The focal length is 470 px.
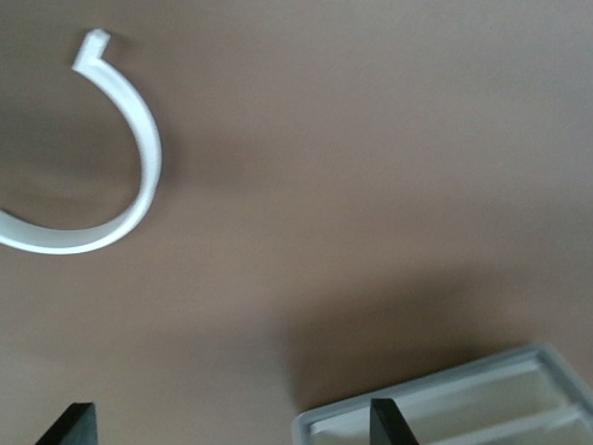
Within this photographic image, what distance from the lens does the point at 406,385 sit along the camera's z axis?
19.98 inches

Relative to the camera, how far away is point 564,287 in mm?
470

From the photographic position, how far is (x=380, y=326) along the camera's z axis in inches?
18.36

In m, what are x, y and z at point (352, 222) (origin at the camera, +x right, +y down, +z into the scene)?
(0.047, 0.000, 0.401)

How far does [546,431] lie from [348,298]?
21.7 cm

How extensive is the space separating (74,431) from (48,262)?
295mm

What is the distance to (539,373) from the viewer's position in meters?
0.488

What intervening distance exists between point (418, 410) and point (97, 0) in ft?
1.543

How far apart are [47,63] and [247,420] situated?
1.335 feet

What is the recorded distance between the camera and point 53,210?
358 mm

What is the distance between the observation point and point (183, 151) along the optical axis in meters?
0.349

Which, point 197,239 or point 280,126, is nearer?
point 280,126

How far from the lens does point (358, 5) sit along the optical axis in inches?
12.44

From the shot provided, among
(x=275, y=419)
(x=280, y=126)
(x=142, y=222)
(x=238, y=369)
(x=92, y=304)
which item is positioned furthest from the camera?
(x=275, y=419)

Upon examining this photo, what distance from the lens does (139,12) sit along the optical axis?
29.9 centimetres

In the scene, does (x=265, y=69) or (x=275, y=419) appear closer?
(x=265, y=69)

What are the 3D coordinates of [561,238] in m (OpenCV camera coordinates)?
(0.239, 0.015, 0.438)

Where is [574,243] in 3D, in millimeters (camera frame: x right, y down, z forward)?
(254, 19, 443)

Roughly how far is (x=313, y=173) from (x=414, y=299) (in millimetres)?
170

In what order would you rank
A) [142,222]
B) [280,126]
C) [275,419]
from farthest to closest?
[275,419]
[142,222]
[280,126]

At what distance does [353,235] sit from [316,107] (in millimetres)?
118

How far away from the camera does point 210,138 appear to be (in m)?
0.347

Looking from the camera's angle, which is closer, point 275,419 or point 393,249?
point 393,249
